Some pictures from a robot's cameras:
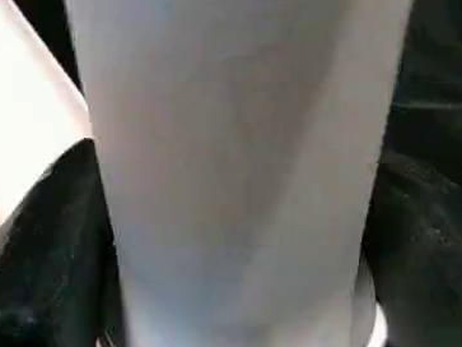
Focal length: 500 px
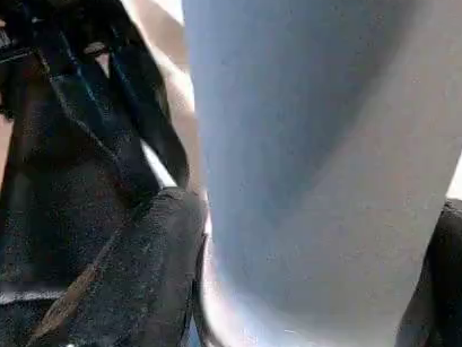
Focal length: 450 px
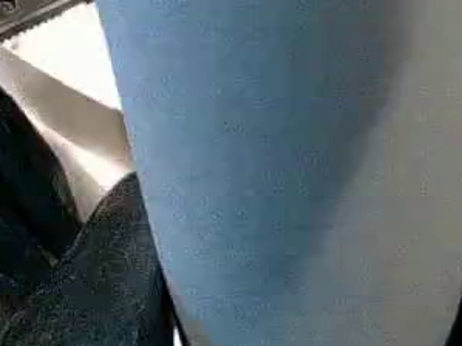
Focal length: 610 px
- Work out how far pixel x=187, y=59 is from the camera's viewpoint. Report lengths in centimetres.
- 5.1 cm
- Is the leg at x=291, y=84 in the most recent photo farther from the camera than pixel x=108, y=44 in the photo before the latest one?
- no
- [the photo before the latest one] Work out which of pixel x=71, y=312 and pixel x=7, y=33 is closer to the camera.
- pixel x=71, y=312
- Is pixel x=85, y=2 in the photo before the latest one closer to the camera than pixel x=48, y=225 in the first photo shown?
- no
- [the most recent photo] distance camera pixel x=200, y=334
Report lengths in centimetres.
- 7.4 cm
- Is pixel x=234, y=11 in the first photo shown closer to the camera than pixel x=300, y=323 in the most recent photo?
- yes
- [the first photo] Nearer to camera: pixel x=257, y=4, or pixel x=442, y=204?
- pixel x=257, y=4
